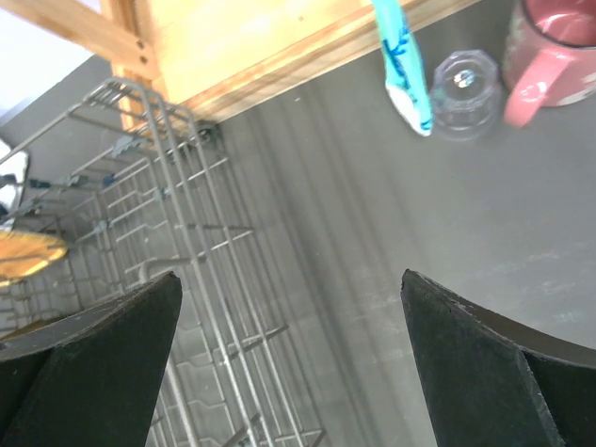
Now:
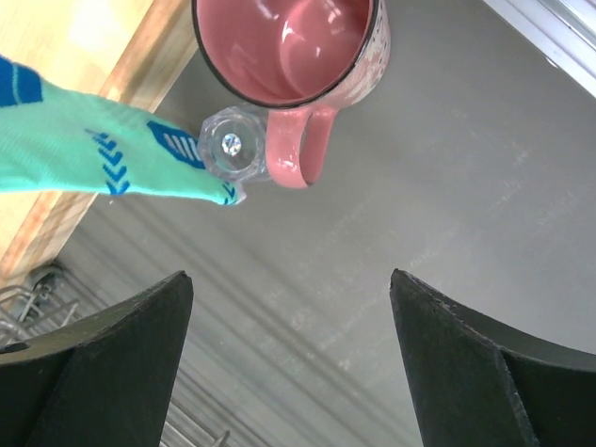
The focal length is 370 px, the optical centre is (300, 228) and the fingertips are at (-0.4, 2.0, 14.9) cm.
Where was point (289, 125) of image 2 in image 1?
[551, 62]
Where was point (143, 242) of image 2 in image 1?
[303, 142]
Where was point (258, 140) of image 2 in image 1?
[486, 85]
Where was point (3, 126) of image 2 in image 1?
out of view
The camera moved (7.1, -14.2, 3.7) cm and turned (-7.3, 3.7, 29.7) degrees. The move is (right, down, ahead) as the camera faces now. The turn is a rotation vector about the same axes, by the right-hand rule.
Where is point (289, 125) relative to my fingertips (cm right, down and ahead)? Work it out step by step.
Match in image 1: (551, 62)
Lens distortion: small
Corrected for the turn = (551, 62) rotated by (7.3, -3.7, -29.7) degrees = (407, -95)
Shift in y = -95 - 125 = -220 px
Pixels from centre = -95 - 228 = -323 px
Depth = (focal length · move down - pixels from centre · move ahead) / shift = (370 · (-14.2) - (-323) · 3.7) / (-220) = (-5254 - (-1195.1)) / (-220) = -4058.9 / (-220) = 18.4 cm
Right of the camera = (x - centre x) · depth / focal length = (289 - 300) · 18.4 / 370 = -0.5 cm
Down from the camera = (y - centre y) · depth / focal length = (125 - 228) · 18.4 / 370 = -5.1 cm
Offset = (right, down, depth) - fingertips = (-0.5, -5.1, 18.4) - (-0.4, 2.0, 14.9) = (-0.1, -7.1, 3.5) cm
Between the fingers? no
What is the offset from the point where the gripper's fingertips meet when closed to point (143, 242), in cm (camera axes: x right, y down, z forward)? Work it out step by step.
Match in image 1: (303, 142)
Lens distortion: small
Corrected for the turn = (303, 142) rotated by (7.3, -3.7, -29.7) degrees = (223, 109)
Shift in y = 109 - 242 = -133 px
Pixels from centre = 109 - 228 = -119 px
Depth = (focal length · move down - pixels from centre · move ahead) / shift = (370 · (-14.2) - (-119) · 3.7) / (-133) = (-5254 - (-440.3)) / (-133) = -4813.7 / (-133) = 36.2 cm
Right of the camera = (x - centre x) · depth / focal length = (143 - 300) · 36.2 / 370 = -15.4 cm
Down from the camera = (y - centre y) · depth / focal length = (242 - 228) · 36.2 / 370 = 1.4 cm
Offset = (right, down, depth) - fingertips = (-15.4, 1.4, 36.2) - (-0.4, 2.0, 14.9) = (-15.0, -0.6, 21.3) cm
Between the fingers? no
